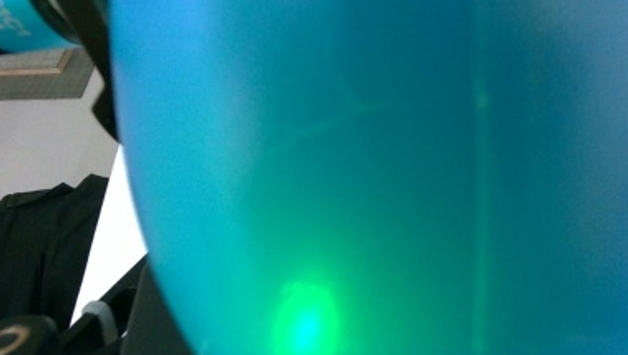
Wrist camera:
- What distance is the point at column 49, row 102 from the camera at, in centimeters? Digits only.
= 111.5
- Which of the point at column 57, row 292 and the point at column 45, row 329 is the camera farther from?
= point at column 57, row 292
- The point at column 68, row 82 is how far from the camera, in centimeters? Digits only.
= 115.2
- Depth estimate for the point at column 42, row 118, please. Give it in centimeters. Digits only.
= 108.3
